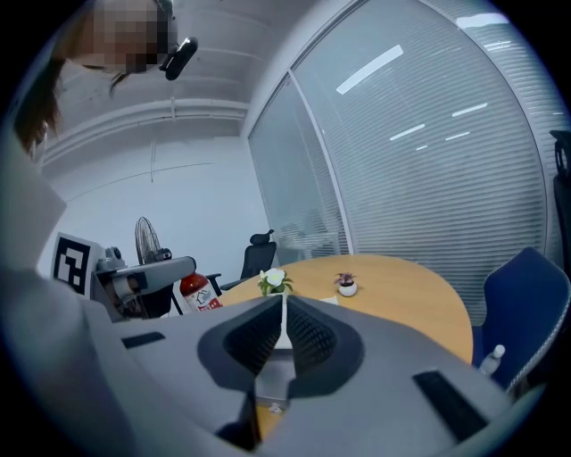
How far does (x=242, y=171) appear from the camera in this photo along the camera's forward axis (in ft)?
5.824

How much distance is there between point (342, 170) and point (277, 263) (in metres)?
1.407

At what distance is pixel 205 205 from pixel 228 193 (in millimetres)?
340

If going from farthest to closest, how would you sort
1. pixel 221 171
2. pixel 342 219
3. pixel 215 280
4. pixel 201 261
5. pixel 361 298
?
pixel 221 171
pixel 201 261
pixel 215 280
pixel 342 219
pixel 361 298

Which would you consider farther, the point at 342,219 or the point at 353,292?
the point at 342,219

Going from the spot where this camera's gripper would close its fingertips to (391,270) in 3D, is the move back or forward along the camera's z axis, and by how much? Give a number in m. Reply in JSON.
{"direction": "forward", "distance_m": 0.382}

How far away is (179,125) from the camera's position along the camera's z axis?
141.2 cm

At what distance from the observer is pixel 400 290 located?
355mm

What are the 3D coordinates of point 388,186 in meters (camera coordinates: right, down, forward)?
(0.510, -0.223, 0.585)

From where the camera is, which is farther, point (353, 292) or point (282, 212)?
point (282, 212)

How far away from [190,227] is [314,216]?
1441mm

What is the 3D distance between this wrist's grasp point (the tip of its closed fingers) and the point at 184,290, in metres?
0.150

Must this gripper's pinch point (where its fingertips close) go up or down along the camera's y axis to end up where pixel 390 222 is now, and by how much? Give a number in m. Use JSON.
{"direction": "up", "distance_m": 0.094}

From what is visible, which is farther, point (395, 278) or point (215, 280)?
point (215, 280)

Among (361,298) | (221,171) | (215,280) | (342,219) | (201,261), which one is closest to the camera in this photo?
(361,298)

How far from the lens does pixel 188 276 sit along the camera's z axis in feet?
0.520

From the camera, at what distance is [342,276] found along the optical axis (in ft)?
1.450

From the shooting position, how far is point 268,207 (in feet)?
5.420

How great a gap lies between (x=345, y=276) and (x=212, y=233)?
5.202ft

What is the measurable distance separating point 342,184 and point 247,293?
844mm

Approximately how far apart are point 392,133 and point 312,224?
0.827 meters

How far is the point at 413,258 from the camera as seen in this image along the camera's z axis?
0.542 metres

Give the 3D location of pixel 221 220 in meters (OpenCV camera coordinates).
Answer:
(-0.848, -0.119, 1.595)

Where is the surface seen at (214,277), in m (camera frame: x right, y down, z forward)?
(-0.761, 0.479, 1.239)

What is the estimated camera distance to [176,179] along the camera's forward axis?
137.6 centimetres

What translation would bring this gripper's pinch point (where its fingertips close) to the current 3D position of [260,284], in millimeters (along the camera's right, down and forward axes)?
(-93, 139, 350)

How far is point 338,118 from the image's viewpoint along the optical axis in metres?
0.673
